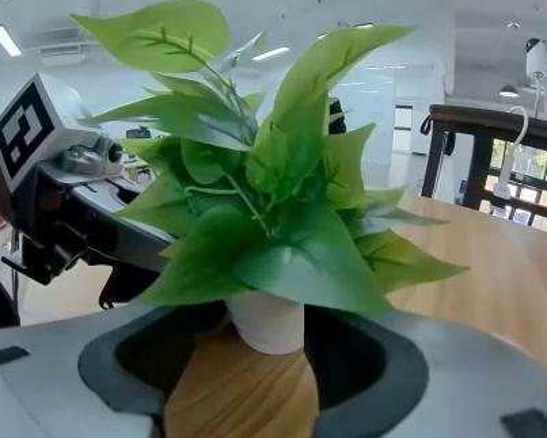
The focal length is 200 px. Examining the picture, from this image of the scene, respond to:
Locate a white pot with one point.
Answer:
[270,322]

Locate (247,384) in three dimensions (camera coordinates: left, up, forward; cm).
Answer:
(1.9, -15.0, 16.1)

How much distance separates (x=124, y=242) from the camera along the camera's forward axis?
0.12 m

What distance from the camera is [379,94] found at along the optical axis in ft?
13.15

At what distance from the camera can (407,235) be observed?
1.203ft

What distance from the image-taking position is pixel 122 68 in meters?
3.11

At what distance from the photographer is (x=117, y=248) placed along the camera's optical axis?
0.12 meters

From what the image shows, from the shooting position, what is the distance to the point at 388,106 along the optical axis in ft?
13.16

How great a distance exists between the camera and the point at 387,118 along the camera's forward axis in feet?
13.51

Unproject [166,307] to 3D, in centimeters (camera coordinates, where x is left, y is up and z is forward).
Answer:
(4.3, -3.7, 7.5)

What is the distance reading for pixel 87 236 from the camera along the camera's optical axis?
0.381ft
